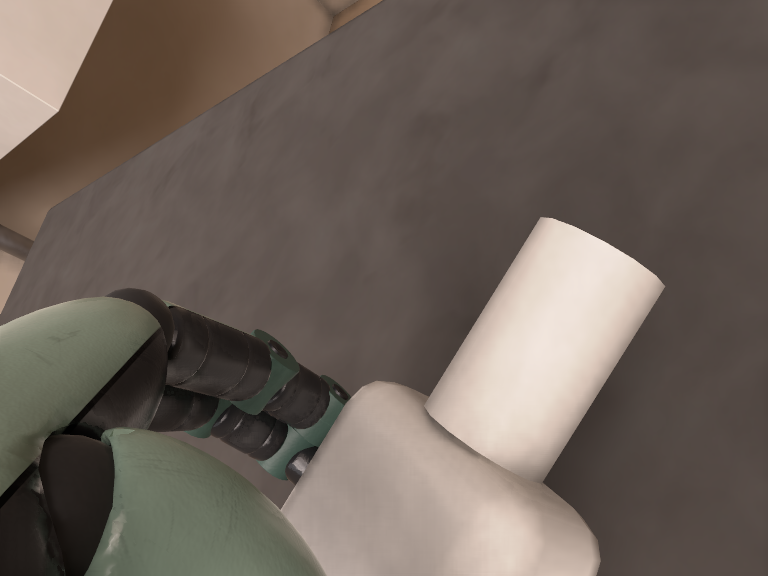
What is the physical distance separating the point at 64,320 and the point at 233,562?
0.04m

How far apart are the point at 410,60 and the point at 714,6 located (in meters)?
0.17

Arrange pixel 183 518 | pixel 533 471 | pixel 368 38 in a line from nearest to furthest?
pixel 183 518 → pixel 533 471 → pixel 368 38

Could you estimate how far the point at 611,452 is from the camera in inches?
8.04

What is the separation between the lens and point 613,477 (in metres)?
0.20

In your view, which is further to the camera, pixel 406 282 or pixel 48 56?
pixel 48 56

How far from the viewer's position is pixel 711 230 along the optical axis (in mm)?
214

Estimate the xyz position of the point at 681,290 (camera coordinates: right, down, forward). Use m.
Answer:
(0.089, 0.001, 0.212)

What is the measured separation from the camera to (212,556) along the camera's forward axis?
73 mm

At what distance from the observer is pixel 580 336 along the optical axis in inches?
5.10

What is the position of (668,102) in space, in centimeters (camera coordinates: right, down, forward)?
(10.0, -6.5, 24.8)

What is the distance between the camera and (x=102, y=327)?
0.10 m

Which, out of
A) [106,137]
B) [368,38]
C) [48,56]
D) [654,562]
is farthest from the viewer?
[106,137]

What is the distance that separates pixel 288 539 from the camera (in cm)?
8.2

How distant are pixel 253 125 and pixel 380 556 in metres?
0.40

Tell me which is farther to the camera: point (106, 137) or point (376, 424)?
point (106, 137)

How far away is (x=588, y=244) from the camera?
13.0 centimetres

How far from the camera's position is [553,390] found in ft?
0.43

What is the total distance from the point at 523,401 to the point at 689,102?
0.16m

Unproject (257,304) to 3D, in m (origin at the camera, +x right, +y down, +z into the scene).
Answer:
(-0.067, 0.009, 0.377)

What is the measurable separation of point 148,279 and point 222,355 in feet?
1.26

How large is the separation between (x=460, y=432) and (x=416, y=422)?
0.037 feet

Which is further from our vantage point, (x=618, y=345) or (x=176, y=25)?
(x=176, y=25)
